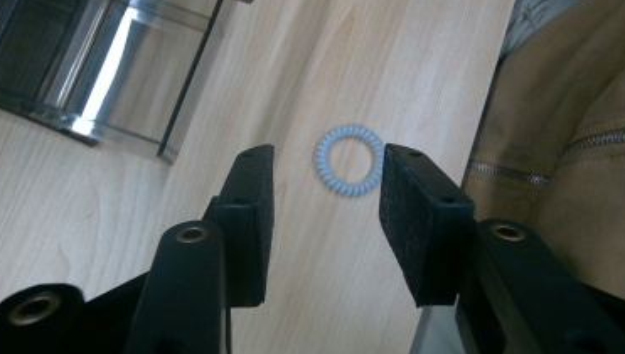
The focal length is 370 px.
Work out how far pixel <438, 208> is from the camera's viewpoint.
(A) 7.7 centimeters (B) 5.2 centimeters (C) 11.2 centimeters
(A)
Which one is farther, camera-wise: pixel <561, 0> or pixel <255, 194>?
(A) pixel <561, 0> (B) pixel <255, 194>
(A)
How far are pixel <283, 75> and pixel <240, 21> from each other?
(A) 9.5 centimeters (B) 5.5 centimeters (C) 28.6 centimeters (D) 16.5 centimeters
(B)
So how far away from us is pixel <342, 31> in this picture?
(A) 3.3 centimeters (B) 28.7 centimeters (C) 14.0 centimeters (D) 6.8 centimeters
(B)
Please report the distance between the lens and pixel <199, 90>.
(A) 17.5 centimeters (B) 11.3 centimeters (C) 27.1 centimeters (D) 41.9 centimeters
(C)
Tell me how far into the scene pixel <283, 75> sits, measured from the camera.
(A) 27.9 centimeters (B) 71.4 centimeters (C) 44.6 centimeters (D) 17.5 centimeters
(A)
